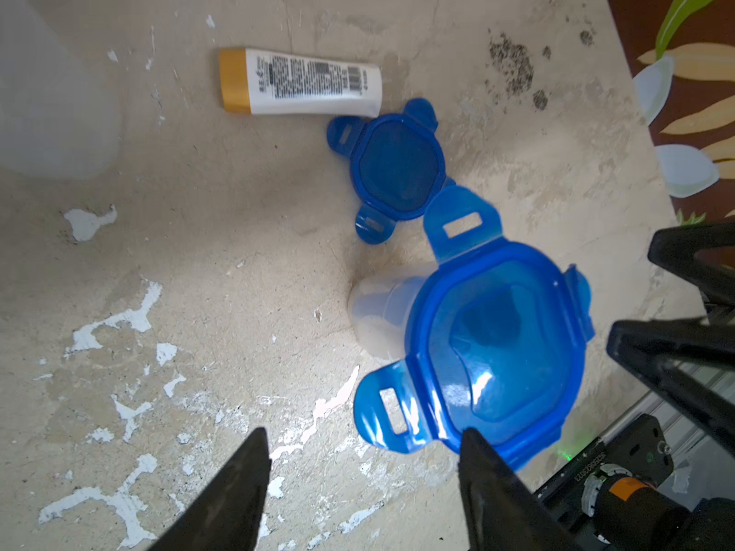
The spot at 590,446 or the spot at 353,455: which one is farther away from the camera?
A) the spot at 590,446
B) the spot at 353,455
A
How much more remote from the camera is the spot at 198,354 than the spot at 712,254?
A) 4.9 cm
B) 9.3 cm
B
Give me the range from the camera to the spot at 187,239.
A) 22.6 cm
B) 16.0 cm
A
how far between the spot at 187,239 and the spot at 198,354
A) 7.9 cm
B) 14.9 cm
A
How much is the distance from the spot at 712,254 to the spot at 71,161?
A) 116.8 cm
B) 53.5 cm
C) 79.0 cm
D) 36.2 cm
D
